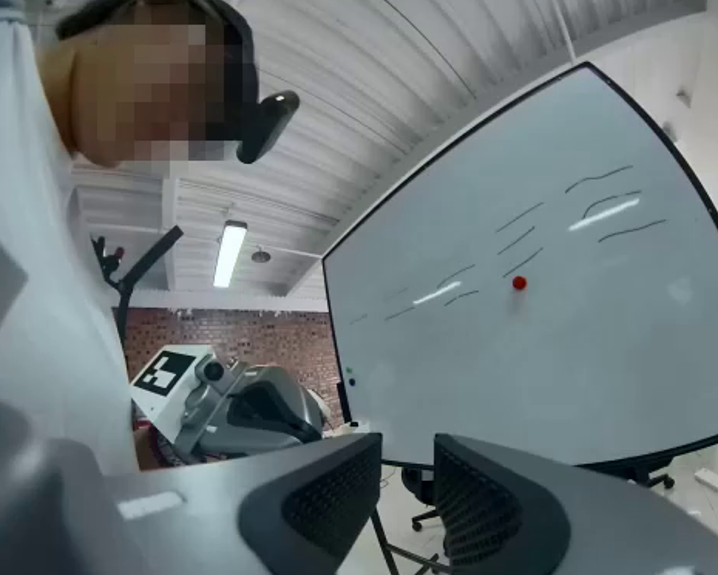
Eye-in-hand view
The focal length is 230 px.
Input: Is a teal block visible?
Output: no
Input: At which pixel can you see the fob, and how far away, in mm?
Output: No fob in view, so I can't say.
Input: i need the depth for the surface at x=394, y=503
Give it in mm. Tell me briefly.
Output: The depth is 1468 millimetres.
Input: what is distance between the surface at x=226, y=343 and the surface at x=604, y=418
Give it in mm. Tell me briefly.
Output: About 3893 millimetres apart.
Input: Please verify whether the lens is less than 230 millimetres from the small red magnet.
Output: no
